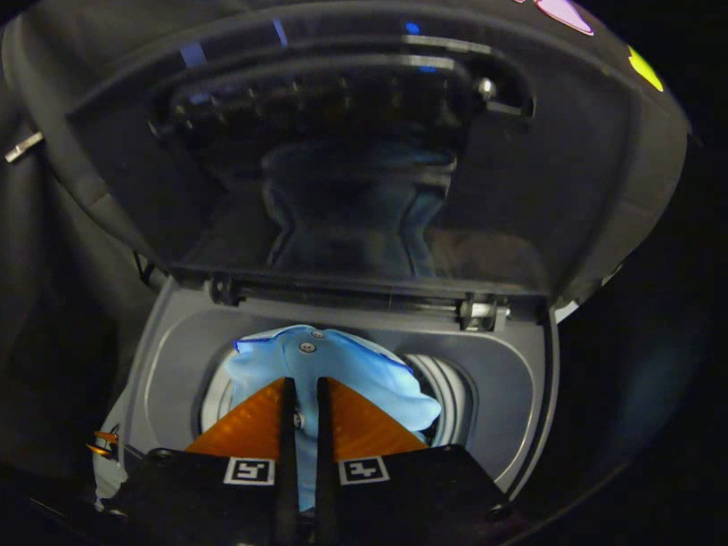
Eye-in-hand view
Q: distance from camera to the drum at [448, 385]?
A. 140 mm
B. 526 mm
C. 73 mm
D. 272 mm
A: D.
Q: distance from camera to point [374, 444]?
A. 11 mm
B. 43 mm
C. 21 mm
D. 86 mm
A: D.
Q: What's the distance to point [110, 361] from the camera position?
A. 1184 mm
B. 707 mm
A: B.
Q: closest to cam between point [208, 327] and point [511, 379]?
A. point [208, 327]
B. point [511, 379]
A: B.
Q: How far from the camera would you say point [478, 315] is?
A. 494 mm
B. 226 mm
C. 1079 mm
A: B.
